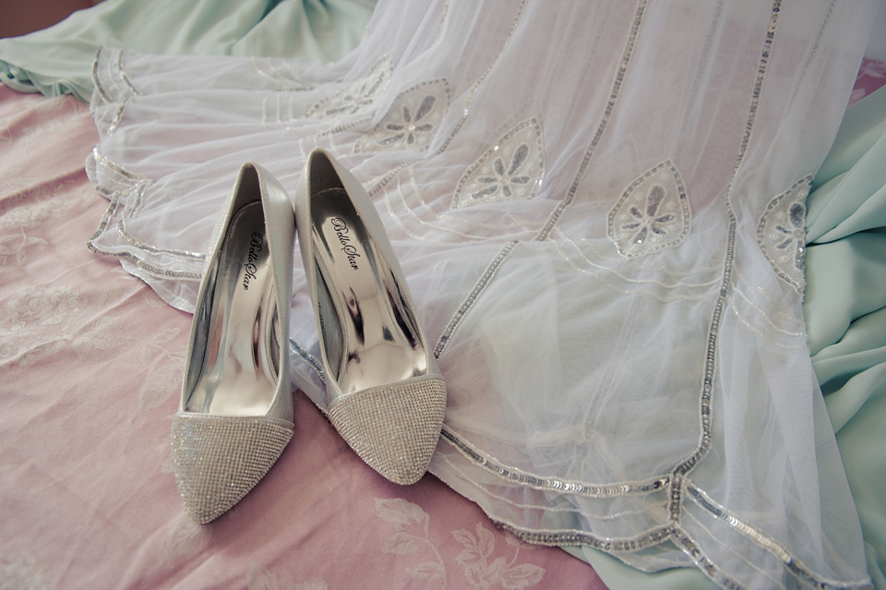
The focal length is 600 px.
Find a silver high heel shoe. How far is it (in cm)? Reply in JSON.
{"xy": [238, 354], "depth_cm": 39.2}
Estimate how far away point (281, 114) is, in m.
0.59
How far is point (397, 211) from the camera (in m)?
0.48
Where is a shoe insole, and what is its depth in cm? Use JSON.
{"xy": [240, 325], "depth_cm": 40.4}
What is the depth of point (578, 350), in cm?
38.0
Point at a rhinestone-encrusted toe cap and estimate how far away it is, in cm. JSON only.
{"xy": [221, 459], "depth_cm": 31.6}
